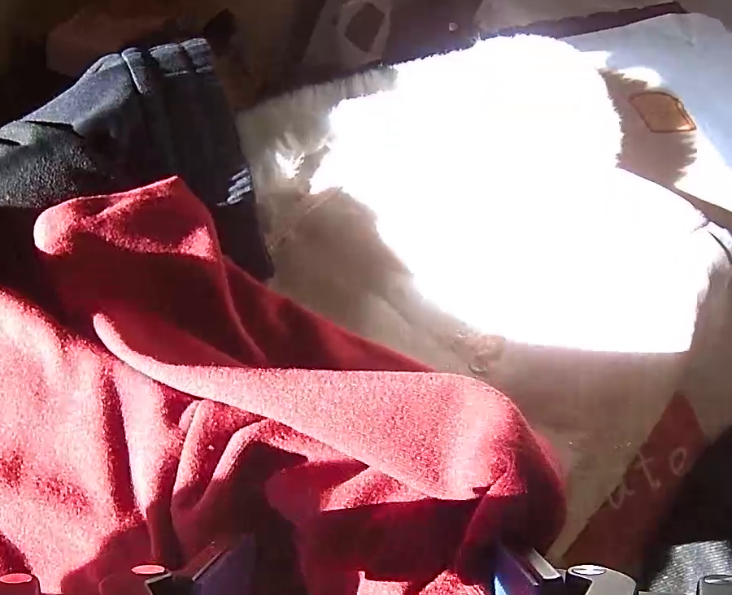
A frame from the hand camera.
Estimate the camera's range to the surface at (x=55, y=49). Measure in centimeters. 66.8 cm
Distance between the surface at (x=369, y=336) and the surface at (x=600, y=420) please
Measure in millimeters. 110 mm
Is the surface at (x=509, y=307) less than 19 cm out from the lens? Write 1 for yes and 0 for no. 0
